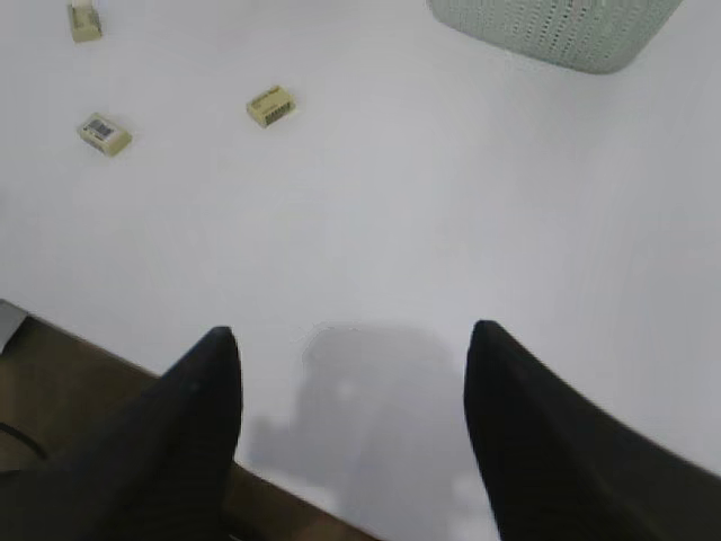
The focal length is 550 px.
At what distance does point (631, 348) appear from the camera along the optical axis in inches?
13.56

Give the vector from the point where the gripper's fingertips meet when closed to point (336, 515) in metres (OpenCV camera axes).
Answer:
(-0.013, 0.116, 0.176)

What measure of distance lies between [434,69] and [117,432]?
1.406 ft

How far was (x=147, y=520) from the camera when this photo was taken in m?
0.069

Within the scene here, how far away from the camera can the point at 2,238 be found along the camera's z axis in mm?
375

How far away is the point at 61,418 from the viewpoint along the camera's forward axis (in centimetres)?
91.1

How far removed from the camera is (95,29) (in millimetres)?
461

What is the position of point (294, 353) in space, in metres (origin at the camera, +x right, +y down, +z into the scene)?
(-0.042, 0.063, 0.339)

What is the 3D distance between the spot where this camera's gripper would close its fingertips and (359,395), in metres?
0.215

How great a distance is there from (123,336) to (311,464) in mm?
141

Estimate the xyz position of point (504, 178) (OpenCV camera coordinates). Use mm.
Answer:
(104, -52, 406)

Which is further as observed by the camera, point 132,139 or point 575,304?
point 132,139

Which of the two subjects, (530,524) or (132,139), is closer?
(530,524)

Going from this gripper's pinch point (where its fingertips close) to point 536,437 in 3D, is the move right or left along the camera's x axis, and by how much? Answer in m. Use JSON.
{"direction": "right", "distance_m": 0.027}

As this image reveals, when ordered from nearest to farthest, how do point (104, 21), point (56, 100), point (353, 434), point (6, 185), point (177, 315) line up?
point (353, 434)
point (177, 315)
point (6, 185)
point (56, 100)
point (104, 21)

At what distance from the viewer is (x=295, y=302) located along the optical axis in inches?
13.97

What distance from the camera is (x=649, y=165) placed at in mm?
415

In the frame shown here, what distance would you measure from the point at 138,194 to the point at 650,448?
381 mm

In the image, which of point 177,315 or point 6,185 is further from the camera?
point 6,185

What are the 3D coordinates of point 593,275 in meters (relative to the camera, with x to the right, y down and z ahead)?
(0.153, 0.017, 0.369)

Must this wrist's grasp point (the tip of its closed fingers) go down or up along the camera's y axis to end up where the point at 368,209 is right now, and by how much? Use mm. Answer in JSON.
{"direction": "up", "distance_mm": 54}

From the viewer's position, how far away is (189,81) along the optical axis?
1.462 feet

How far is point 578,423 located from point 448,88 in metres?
0.402

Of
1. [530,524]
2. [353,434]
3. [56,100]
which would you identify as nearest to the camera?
[530,524]

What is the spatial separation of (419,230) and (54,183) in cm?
26.1

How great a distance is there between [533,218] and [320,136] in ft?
0.552

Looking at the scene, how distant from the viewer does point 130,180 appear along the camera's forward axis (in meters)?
0.399
